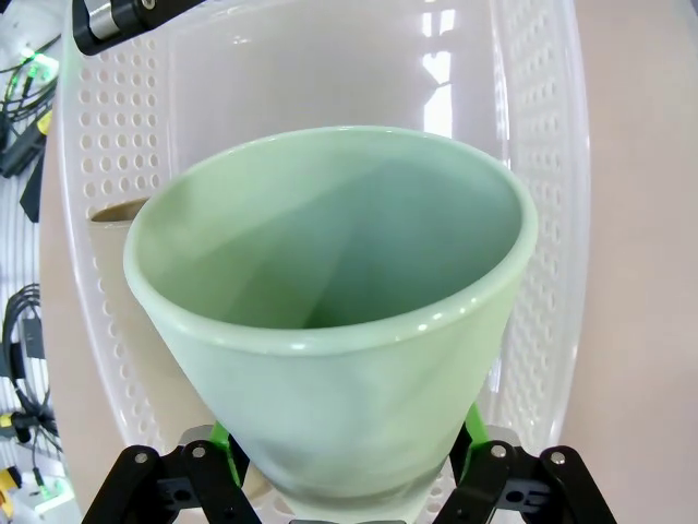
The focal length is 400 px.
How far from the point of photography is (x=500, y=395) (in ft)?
0.72

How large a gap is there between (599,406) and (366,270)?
189mm

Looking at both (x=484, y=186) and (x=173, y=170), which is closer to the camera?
(x=484, y=186)

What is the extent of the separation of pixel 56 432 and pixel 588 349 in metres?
0.68

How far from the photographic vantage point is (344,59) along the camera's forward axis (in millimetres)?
238

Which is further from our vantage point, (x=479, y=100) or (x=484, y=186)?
(x=479, y=100)

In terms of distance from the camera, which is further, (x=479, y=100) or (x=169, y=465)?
(x=479, y=100)

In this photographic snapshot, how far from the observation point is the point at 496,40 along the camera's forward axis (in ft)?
0.72

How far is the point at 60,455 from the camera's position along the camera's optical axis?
1.509 ft

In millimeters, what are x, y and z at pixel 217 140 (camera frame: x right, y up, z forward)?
(-91, 94, 254)

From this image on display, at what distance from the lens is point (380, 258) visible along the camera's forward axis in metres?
0.13

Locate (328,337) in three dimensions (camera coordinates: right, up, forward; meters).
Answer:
(-0.003, -0.009, 0.054)

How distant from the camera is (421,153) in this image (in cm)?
10.6

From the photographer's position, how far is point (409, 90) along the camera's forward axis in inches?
9.09

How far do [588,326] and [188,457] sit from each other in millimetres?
223

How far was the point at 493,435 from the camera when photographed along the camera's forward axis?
0.361 feet

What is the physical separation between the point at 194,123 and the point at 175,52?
0.07m
